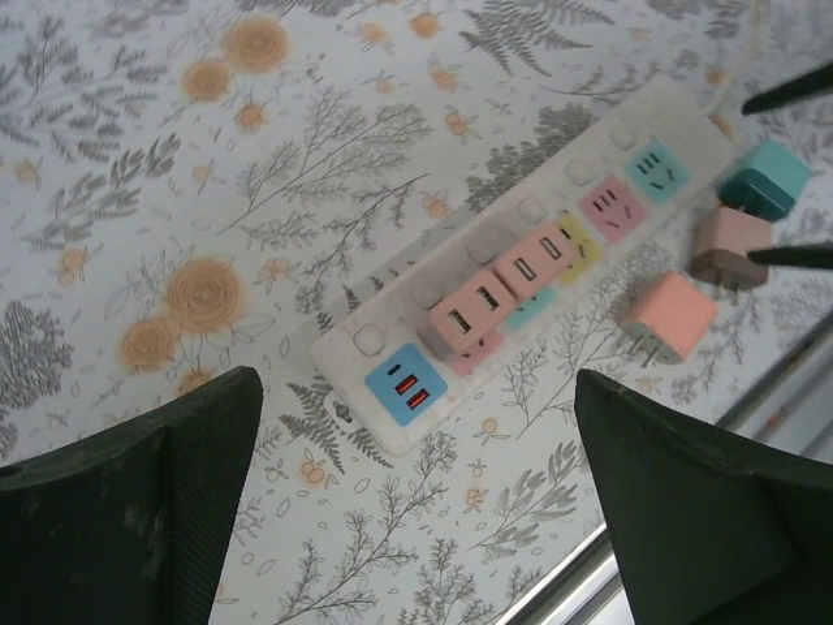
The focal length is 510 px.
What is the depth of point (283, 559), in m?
0.28
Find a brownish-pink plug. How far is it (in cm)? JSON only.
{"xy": [729, 249], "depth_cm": 32.4}
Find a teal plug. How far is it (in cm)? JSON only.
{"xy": [767, 180], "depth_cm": 33.7}
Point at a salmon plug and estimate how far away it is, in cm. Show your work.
Position in the image: (670, 319)
Edge pixels: (642, 352), (695, 288)
Span in pixels = √((695 - 642)² + (352 - 288)²) = 83 px
Actual span ≈ 5.1 cm
Depth = focal length · actual span / span in pixels = 510 · 5.1 / 83 = 31.3 cm
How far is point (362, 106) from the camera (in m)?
0.34
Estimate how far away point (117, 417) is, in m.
0.28
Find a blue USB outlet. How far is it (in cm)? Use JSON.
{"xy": [406, 386], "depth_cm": 27.8}
